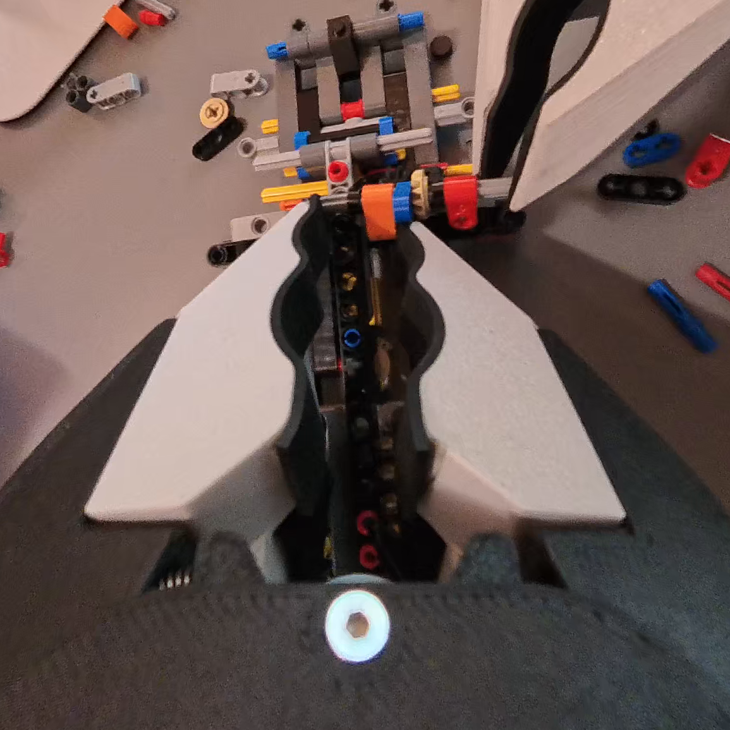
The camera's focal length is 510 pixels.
the spot at <201, 53> camera depth: 7.6 inches.
depth margin the spot at <665, 346> over the spot at <535, 502>: 3.3 inches.
deeper object, the spot at <193, 292> vs the spot at <83, 528>: The spot at <193, 292>.
the spot at <112, 237> distance from viewpoint: 8.2 inches.
the spot at <406, 253> camera depth: 4.6 inches.
Euclidean distance the spot at <201, 53> to the spot at <665, 346>: 8.2 inches.
distance the spot at <535, 502> to the spot at <112, 237>: 8.0 inches.
